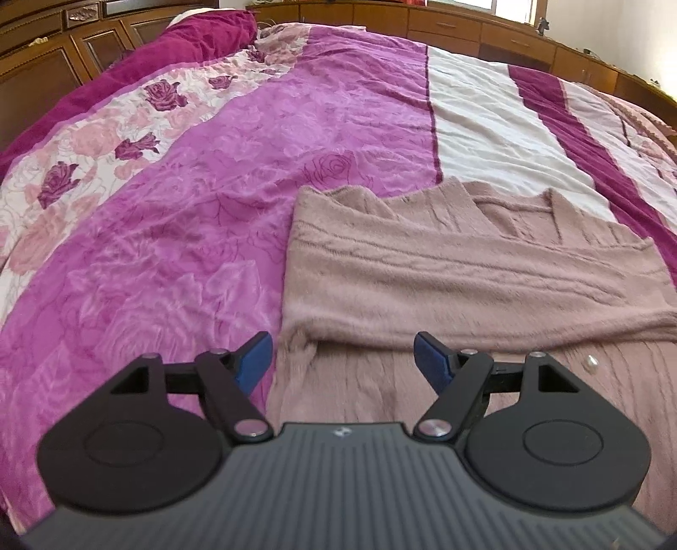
Need the farther of the spot at [184, 15] and the spot at [160, 156] from the camera. -> spot at [184, 15]
So which is further, the spot at [316, 18] or the spot at [144, 69]? -> spot at [316, 18]
quick check: the spot at [183, 58] or the spot at [429, 149] closer to cam? -> spot at [429, 149]
How far back from the lens is the spot at [459, 37], in centimetres? A rough figure will do. Leave out the unit. -> 173
Tell me the distance between the spot at [316, 18] and the spot at [184, 15]. I need it in centimetres. A rough figure will do. Leave out the unit. -> 132
